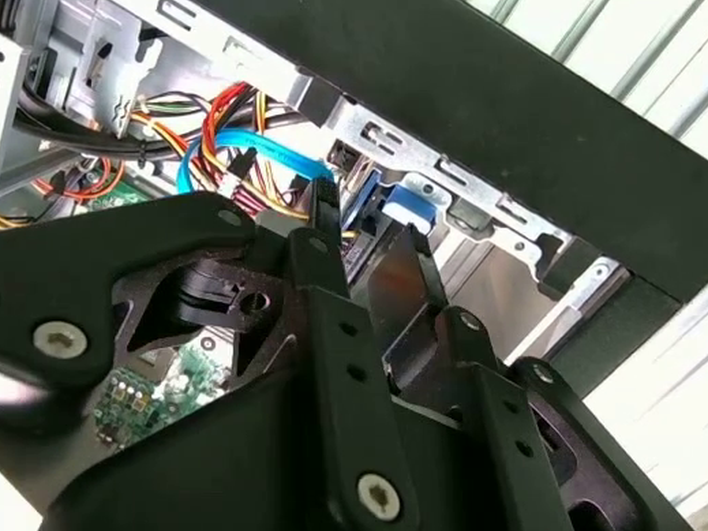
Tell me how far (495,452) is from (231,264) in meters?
0.059

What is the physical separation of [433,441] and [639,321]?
0.361 feet

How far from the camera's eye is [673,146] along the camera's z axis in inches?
5.75

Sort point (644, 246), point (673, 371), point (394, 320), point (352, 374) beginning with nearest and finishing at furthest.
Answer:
point (352, 374) < point (394, 320) < point (644, 246) < point (673, 371)

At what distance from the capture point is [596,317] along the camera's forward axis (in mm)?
170

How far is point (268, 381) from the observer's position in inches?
3.25

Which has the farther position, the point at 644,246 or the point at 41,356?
the point at 644,246

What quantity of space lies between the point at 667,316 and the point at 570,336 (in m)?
0.028

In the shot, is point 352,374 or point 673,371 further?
point 673,371

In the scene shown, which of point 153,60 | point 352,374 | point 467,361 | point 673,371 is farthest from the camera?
point 673,371

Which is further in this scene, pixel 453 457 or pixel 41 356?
pixel 453 457

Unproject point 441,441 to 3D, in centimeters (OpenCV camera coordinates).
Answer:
(1.4, 2.9, 8.8)

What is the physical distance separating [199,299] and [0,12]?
0.152m

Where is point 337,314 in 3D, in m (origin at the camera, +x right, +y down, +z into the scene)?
(-0.003, 0.008, 0.093)

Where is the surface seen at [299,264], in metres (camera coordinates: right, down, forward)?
(-0.011, 0.000, 0.113)

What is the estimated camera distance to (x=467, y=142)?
15.2cm

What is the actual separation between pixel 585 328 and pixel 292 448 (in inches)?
5.02

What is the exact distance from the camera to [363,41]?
5.66 inches

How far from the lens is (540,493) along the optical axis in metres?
0.078

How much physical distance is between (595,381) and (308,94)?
0.422ft

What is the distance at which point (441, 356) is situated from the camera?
114mm

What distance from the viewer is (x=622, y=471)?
98 millimetres

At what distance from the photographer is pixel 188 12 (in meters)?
0.149
